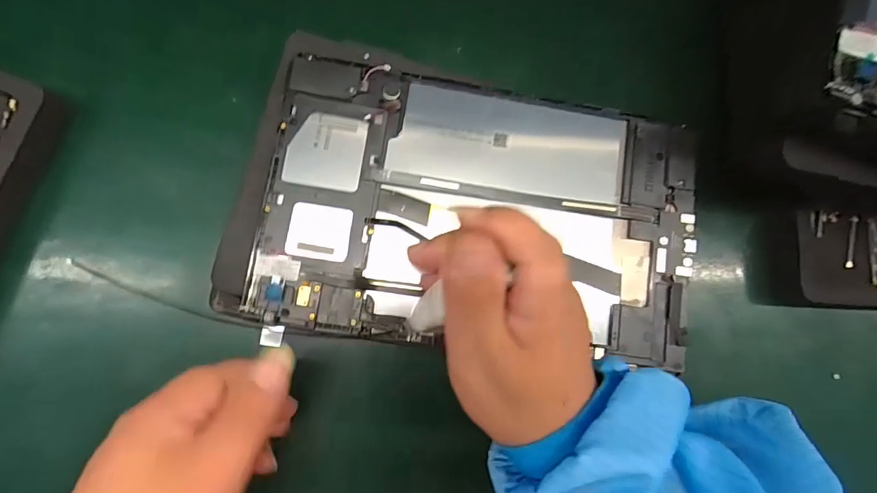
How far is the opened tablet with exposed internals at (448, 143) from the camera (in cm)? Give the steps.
Endpoints: (235, 203), (696, 247)
Actual span ≈ 26.1 cm
Span in pixels = √((696 − 235)² + (247 − 203)²) = 463 px
Focal length ≈ 440 px
Distance from the camera = focal length × actual span / span in pixels = 440 × 26.1 / 463 = 24.8 cm
